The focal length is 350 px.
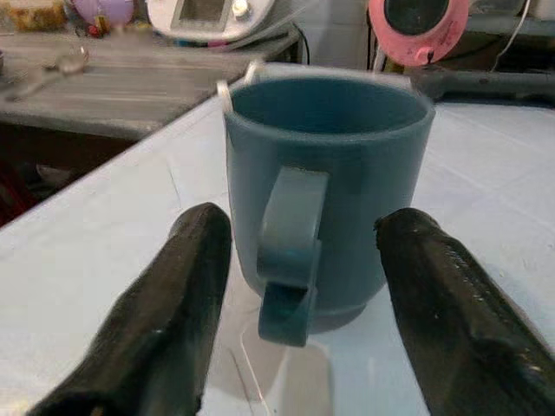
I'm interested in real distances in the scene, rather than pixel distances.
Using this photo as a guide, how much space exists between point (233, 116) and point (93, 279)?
12.0cm

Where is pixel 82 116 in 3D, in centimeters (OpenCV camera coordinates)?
(-21.6, -9.7, 38.8)

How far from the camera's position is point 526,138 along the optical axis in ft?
1.099

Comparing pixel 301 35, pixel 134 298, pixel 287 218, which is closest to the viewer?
pixel 134 298

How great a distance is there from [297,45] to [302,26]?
7.1 centimetres

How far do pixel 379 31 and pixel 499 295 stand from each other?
0.530 meters

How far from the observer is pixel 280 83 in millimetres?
165

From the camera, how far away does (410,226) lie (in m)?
0.085

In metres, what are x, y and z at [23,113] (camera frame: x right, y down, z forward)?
(-0.294, -0.105, 0.405)

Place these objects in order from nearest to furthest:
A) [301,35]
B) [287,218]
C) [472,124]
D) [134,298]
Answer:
[134,298], [287,218], [472,124], [301,35]

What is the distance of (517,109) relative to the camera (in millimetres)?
403

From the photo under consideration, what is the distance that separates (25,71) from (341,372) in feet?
2.163

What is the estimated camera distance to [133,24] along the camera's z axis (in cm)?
89.1

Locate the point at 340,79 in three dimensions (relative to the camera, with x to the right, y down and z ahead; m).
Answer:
(0.030, -0.059, 0.167)

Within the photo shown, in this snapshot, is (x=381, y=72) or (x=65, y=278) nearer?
(x=65, y=278)

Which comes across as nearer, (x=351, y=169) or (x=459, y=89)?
(x=351, y=169)

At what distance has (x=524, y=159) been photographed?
296 millimetres

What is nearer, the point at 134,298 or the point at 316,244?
the point at 134,298

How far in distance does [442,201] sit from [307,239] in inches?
7.62

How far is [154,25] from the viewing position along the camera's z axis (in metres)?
0.722

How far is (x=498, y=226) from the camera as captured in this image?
219 mm

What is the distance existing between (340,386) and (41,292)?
146mm

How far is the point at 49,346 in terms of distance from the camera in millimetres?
146
